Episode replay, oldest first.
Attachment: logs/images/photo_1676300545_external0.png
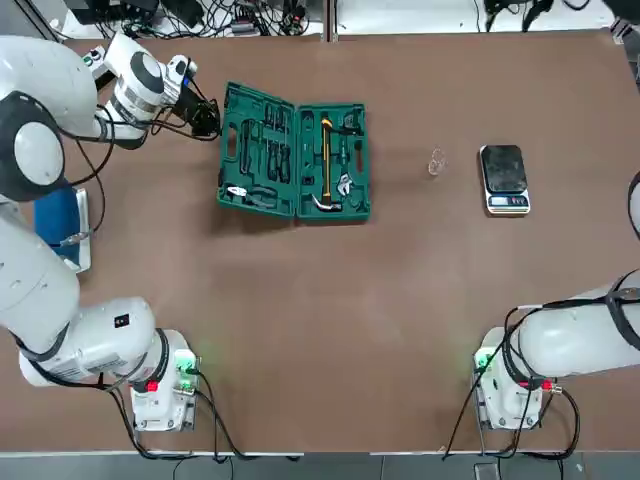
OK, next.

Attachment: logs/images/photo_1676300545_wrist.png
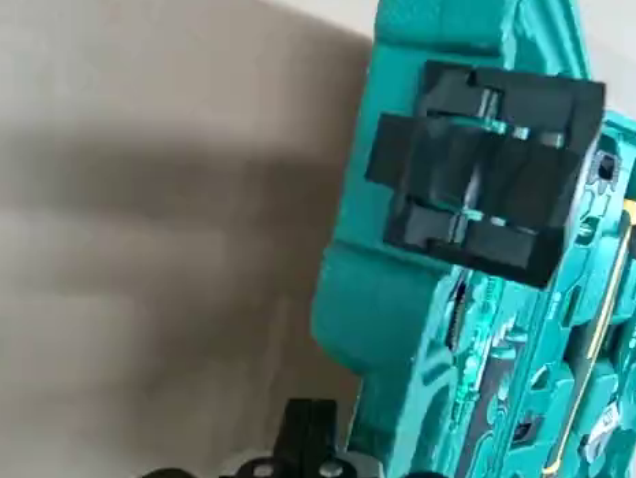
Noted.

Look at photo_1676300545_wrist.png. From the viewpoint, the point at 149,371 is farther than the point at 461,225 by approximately 12 cm.
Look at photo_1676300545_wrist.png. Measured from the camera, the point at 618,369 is 46 cm away.
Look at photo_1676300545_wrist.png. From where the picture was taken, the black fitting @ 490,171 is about 12 cm away.
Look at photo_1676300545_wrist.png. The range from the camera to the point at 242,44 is 23 cm.
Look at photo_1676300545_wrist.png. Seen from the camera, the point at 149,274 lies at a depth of 24 cm.
